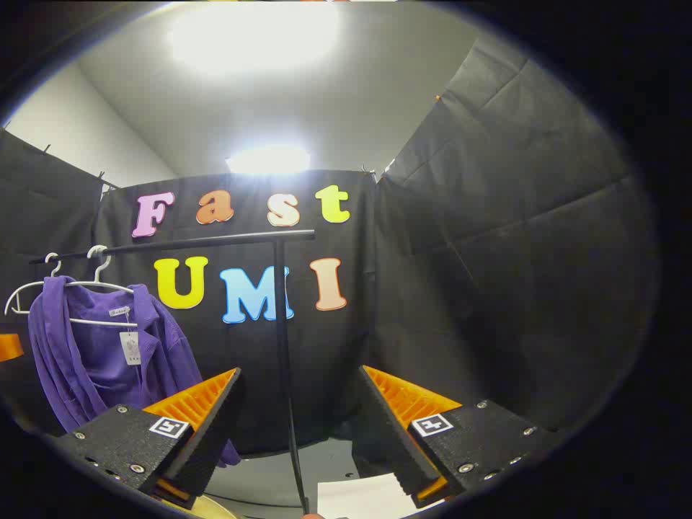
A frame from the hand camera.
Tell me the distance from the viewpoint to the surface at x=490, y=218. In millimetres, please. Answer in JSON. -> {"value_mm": 567}
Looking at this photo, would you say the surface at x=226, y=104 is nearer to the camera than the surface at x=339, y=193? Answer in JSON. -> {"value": false}
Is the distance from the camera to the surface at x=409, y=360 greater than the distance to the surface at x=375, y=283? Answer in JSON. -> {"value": false}
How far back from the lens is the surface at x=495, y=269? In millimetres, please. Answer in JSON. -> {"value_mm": 564}
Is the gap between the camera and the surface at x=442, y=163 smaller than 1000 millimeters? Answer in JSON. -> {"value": true}
